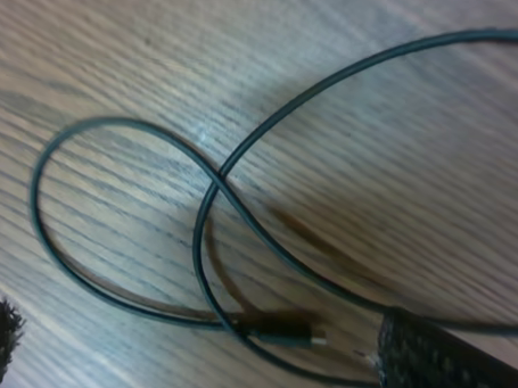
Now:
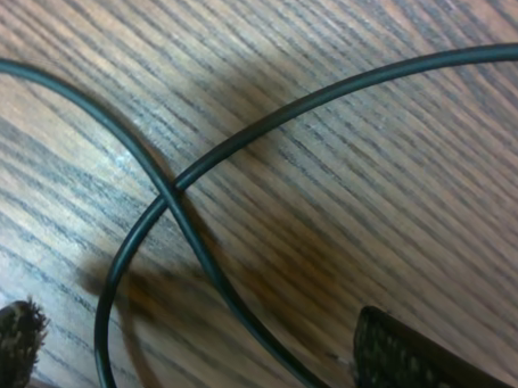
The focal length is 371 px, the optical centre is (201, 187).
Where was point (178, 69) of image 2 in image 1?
[222, 88]
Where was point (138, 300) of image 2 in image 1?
[216, 237]
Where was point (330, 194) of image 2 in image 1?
[330, 151]
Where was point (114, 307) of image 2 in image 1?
[202, 244]
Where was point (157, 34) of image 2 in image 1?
[206, 69]
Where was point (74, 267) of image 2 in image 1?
[174, 220]
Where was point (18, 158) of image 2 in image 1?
[133, 158]
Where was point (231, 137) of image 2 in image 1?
[260, 125]
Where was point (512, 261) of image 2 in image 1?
[462, 177]
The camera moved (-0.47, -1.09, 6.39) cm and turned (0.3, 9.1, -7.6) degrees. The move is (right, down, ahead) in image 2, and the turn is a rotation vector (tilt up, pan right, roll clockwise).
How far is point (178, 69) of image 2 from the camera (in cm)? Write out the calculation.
In image 1: (222, 88)
Lens distortion: small
Corrected for the turn = (222, 88) rotated by (-0.3, -9.1, 7.6) degrees = (176, 90)
Parallax in y = 90 - 69 = 21 px
Pixels from centre = 90 - 187 = -97 px
Depth = (focal length * move down - pixels from centre * move ahead) / parallax = (371 * (-1.09) - (-97) * 6.39) / 21 = (-404.39 - (-619.83)) / 21 = 215.44 / 21 = 10.3 cm
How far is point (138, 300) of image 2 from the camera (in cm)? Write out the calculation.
In image 1: (216, 237)
Lens distortion: small
Corrected for the turn = (216, 237) rotated by (-0.3, -9.1, 7.6) degrees = (150, 237)
Parallax in y = 237 - 300 = -63 px
Pixels from centre = 237 - 187 = 50 px
Depth = (focal length * move down - pixels from centre * move ahead) / parallax = (371 * (-1.09) - 50 * 6.39) / (-63) = (-404.39 - 319.5) / (-63) = -723.89 / (-63) = 11.5 cm
